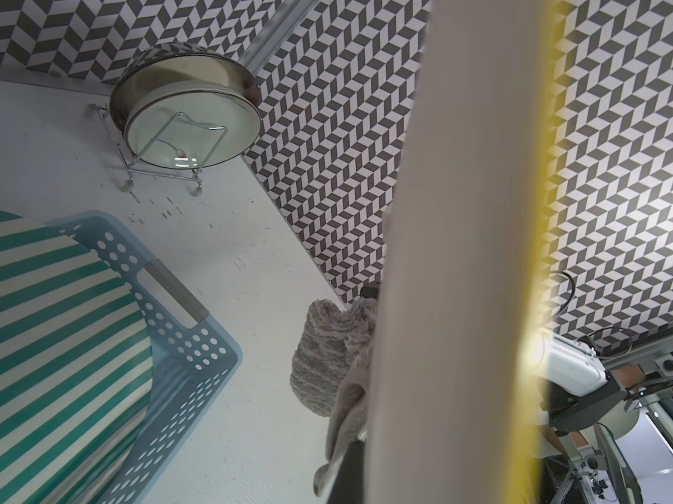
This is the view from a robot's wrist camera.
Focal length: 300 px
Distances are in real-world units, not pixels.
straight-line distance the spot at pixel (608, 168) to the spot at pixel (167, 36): 77cm
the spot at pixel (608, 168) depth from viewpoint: 53cm
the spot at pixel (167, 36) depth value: 52cm
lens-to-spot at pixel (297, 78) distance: 65cm
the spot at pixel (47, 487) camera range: 26cm
